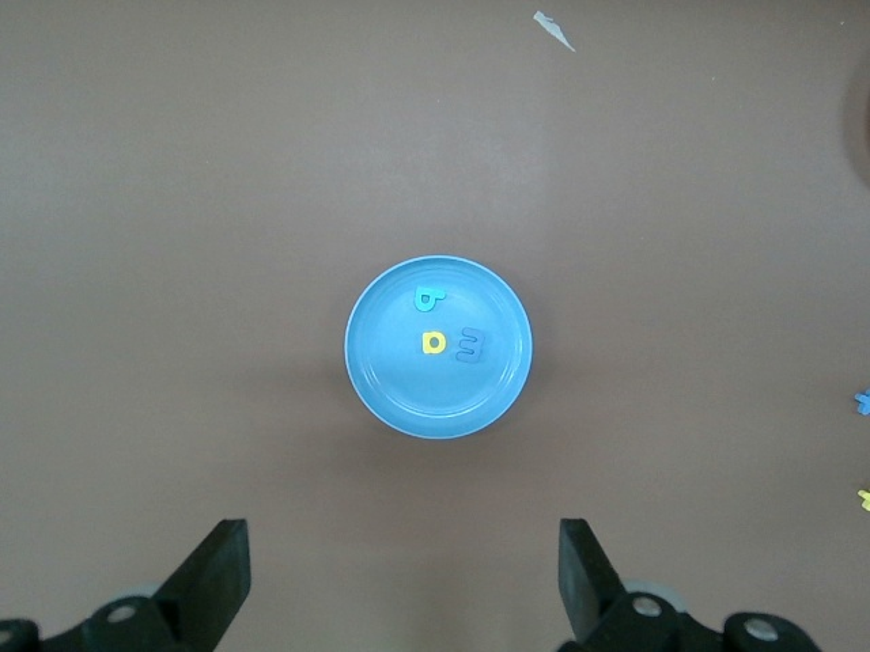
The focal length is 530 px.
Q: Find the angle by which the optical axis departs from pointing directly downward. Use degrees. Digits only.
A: 8
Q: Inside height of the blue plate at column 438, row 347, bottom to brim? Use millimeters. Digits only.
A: 18
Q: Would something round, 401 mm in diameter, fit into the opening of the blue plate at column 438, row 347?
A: Nope.
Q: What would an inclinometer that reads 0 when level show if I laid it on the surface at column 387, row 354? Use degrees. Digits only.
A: 7
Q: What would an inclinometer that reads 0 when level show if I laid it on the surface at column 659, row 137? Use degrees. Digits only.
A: 0
